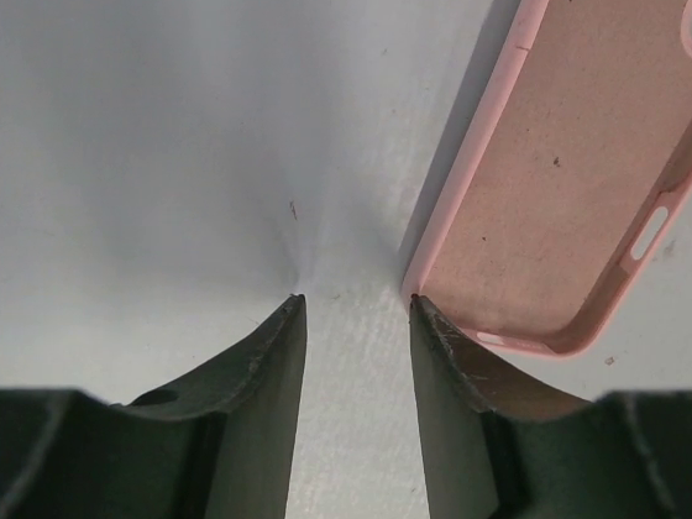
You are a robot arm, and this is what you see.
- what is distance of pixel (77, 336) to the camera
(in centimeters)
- Close to 15.3 cm.
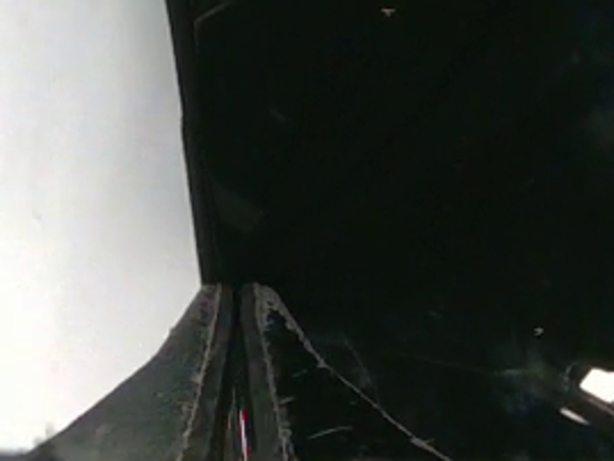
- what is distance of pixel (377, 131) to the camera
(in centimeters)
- Close to 14.8 cm.
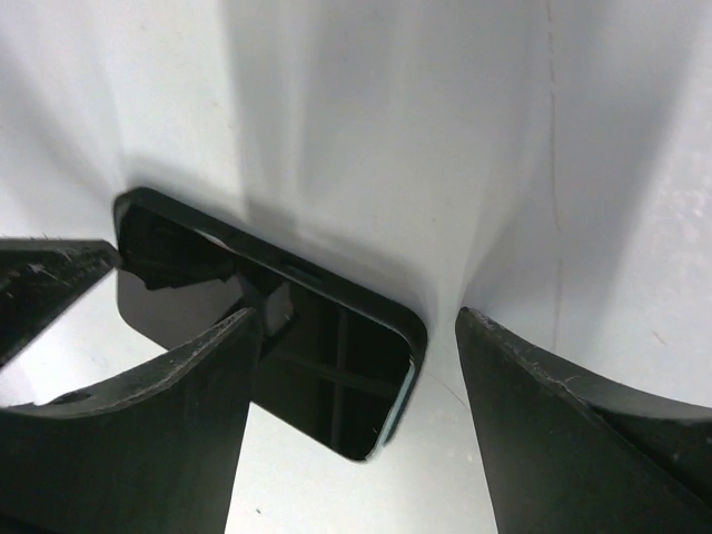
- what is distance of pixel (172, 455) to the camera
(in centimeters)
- Close to 8.3 cm.
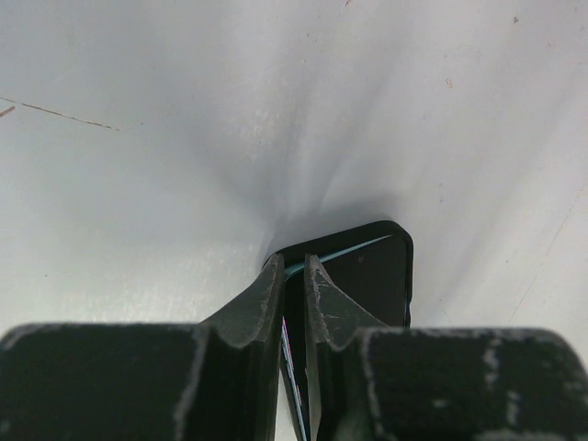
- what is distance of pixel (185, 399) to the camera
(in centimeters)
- Close to 3.2 cm.
